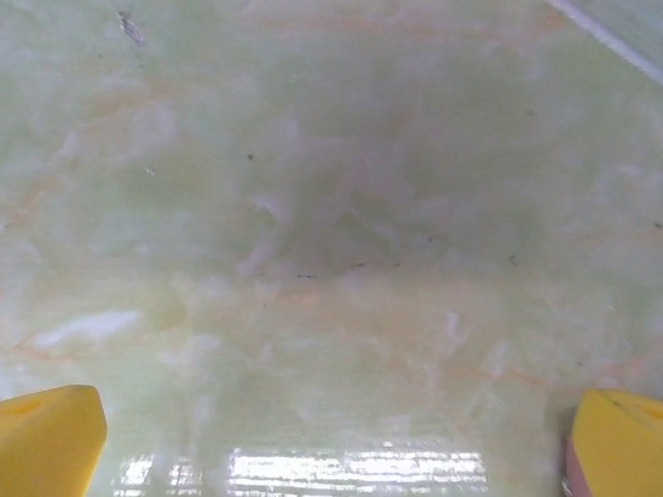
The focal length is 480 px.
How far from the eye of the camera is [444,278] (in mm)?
153

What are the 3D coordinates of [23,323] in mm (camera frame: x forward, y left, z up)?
(140, 91, -22)

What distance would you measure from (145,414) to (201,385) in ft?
0.06

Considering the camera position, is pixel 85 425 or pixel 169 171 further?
pixel 169 171

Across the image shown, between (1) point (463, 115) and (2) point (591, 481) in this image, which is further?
(1) point (463, 115)

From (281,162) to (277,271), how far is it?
0.110 ft

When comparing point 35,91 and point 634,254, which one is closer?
point 35,91

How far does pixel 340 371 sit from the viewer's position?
0.15 m

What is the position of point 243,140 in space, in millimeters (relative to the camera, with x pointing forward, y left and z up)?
(143, 27, 33)

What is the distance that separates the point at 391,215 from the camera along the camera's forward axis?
5.90 inches

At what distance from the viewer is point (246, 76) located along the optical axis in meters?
0.14

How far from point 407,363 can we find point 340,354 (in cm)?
2.2

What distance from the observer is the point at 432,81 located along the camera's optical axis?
0.15 m

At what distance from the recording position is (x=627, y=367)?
0.16m

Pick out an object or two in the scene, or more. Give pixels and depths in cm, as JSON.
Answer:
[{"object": "table", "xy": [333, 185], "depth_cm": 14.7}]

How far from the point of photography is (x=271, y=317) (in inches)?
5.84

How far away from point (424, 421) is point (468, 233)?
0.06 meters

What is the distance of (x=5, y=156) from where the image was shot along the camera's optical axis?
5.36 inches
